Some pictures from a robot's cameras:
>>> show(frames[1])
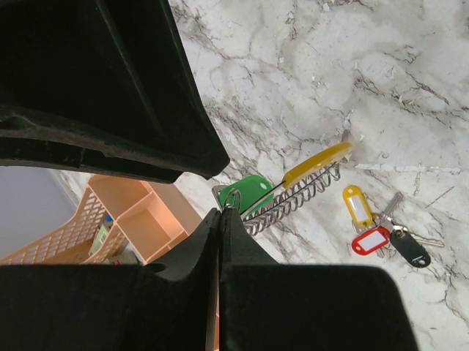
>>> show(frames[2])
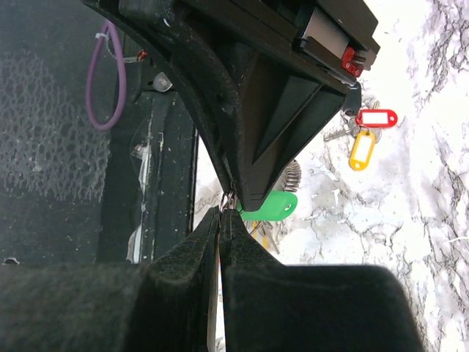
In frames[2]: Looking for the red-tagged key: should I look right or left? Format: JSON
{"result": "right"}

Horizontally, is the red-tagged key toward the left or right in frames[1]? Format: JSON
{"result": "right"}

